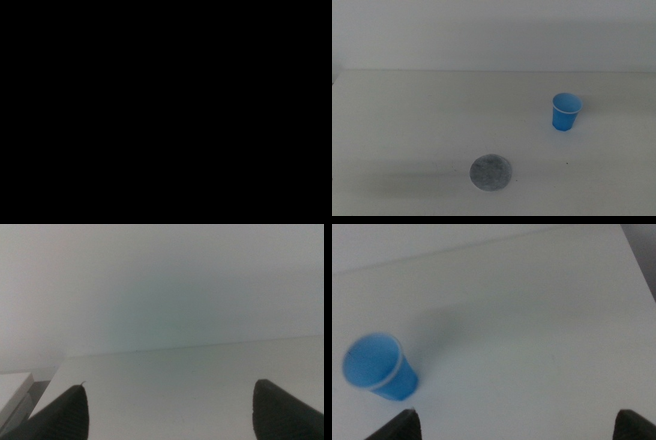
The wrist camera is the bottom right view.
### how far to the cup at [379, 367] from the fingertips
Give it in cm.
33.8

